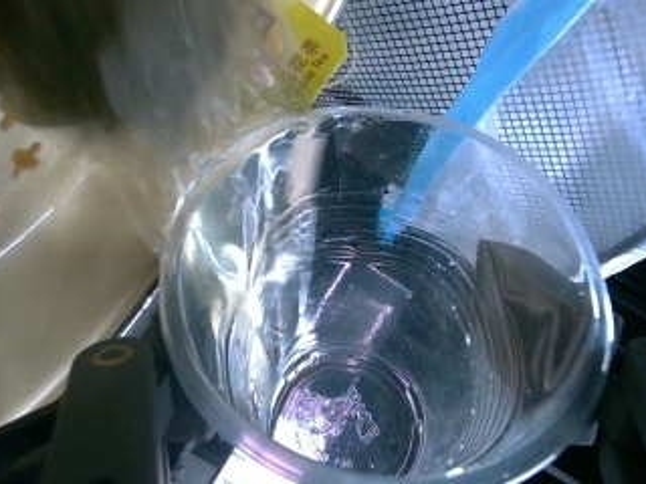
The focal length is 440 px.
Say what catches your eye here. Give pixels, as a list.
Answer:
- empty cup (380, 333)

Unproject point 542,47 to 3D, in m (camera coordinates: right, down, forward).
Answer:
(0.083, -0.074, 0.165)

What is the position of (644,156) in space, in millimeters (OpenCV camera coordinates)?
(127, -34, 172)

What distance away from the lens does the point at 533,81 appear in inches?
6.90

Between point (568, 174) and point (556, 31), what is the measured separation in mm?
58

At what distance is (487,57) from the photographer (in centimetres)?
17.7

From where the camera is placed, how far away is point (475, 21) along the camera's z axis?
0.180 m

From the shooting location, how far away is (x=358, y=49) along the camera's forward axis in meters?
0.203

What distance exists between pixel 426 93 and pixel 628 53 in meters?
0.077

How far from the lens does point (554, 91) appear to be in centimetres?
17.4

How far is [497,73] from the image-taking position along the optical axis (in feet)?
0.577

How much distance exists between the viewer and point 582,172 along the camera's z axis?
0.183m

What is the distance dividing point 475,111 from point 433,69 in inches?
1.13

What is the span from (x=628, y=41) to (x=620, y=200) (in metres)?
0.062

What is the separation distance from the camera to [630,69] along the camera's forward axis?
16.2 cm
